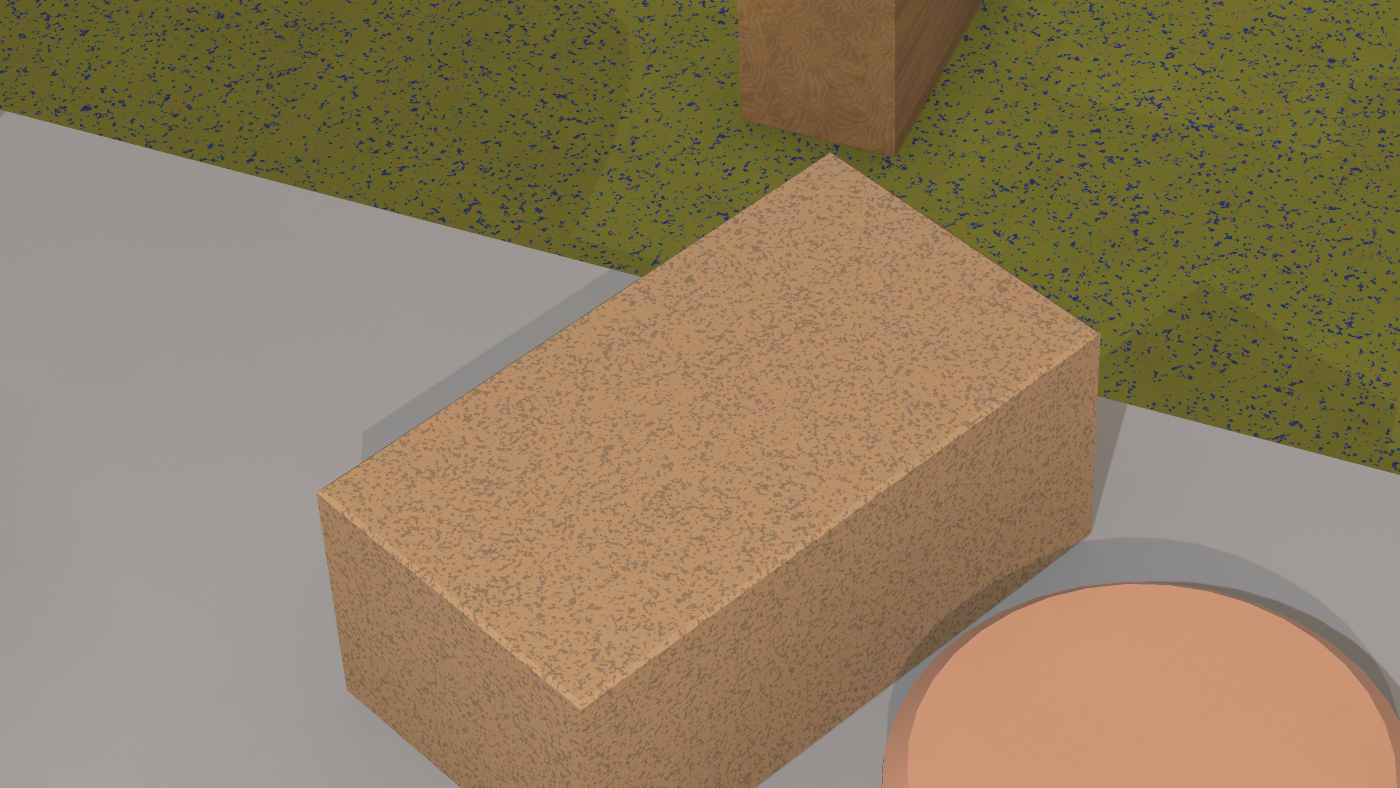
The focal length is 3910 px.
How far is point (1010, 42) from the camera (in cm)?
211.6
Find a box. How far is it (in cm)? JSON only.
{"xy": [717, 503], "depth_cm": 63.8}
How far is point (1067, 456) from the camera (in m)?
0.68
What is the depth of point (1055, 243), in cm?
200.4
